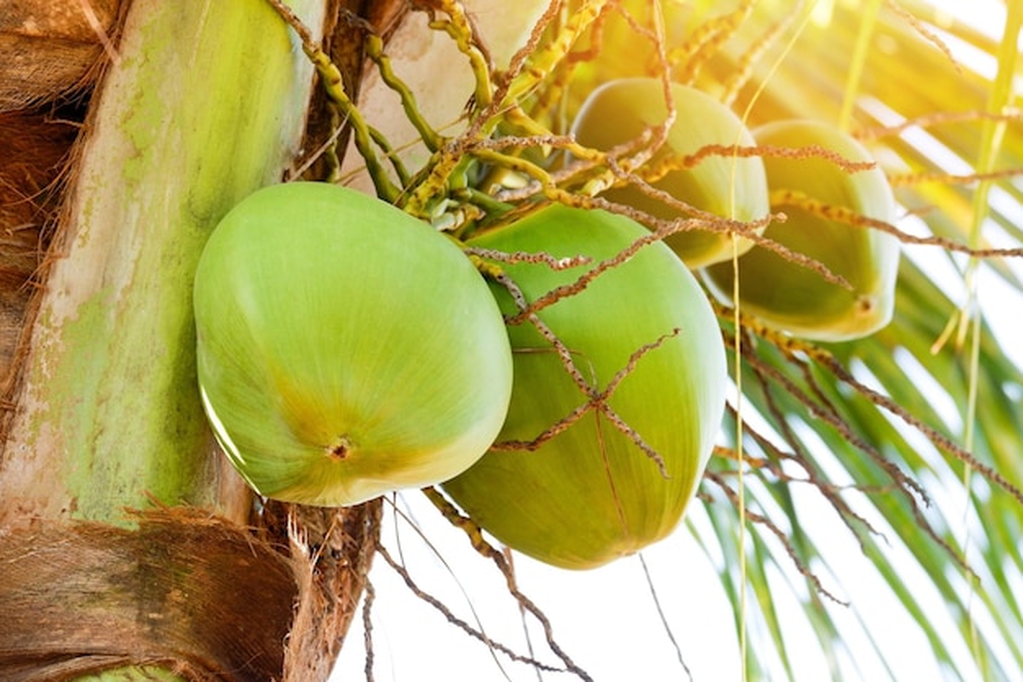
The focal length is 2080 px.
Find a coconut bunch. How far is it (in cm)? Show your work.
Location: (533, 329)
Endpoints: (209, 412), (891, 241)
Size in pixels = sqrt((891 - 209)**2 + (412 - 241)**2) = 703 px
Physical size ~ 43.9 cm
Depth = focal length * physical size / size in pixels = 2080 * 43.9 / 703 = 129.9 cm
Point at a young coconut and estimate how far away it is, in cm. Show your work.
Location: (649, 398)
Endpoints: (577, 568), (623, 218)
Size in pixels = sqrt((623 - 577)**2 + (568 - 218)**2) = 353 px
Physical size ~ 22.3 cm
Depth = focal length * physical size / size in pixels = 2080 * 22.3 / 353 = 131.4 cm
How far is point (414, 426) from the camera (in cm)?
115.4
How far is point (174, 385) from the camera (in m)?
1.199
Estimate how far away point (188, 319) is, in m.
1.210
